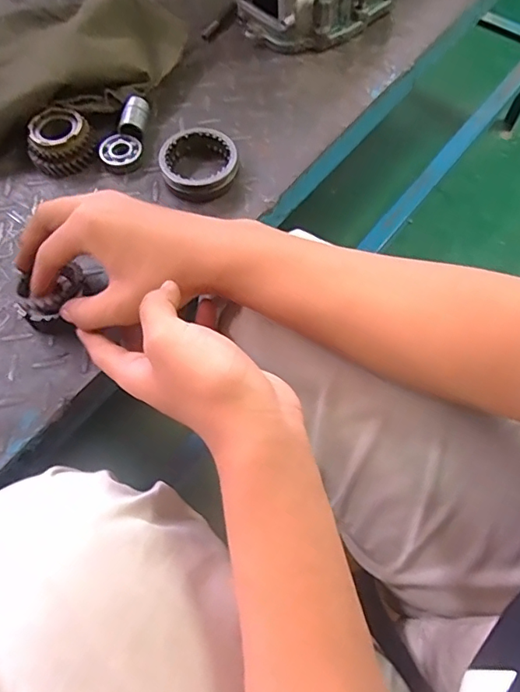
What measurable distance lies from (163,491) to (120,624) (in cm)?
9.2

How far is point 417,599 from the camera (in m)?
0.422

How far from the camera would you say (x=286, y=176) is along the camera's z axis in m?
0.484

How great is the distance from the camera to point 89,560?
0.283 meters

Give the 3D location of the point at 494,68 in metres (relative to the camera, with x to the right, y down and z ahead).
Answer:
(0.742, -0.880, 1.633)

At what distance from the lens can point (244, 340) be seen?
374 millimetres

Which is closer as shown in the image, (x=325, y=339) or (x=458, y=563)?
(x=325, y=339)

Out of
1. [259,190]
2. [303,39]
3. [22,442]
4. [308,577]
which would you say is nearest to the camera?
[308,577]

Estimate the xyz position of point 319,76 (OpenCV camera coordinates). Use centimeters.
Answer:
(6.3, -28.7, 55.0)

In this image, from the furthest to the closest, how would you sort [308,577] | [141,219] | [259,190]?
1. [259,190]
2. [141,219]
3. [308,577]

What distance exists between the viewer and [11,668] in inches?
10.34

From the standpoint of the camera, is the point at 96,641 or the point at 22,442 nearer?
the point at 96,641

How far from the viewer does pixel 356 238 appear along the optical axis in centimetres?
134.7

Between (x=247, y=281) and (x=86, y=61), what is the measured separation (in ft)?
1.001

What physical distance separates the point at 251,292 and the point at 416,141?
1.369 m

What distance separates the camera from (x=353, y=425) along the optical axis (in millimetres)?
373

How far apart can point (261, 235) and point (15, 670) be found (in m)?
0.282

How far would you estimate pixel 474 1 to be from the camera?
2.031 feet

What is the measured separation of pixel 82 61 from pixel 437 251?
0.991 metres

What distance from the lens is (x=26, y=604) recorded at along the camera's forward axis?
26.5cm

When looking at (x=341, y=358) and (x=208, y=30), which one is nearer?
(x=341, y=358)

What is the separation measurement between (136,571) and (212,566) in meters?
0.050

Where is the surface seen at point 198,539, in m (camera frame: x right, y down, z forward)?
(-0.039, 0.123, 0.328)
